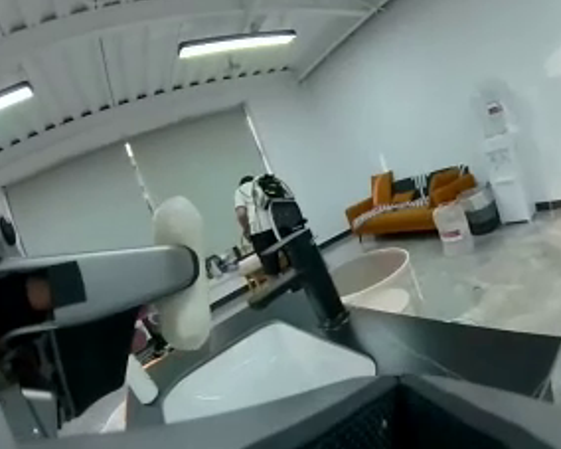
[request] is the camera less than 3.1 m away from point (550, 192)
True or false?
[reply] true
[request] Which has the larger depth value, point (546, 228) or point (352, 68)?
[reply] point (352, 68)
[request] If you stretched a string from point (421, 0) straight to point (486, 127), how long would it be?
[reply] approx. 1.47 m
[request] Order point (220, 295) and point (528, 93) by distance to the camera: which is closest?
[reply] point (528, 93)
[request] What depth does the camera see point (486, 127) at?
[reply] approx. 1.99 m
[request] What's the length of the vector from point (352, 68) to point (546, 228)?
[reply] approx. 2.90 m
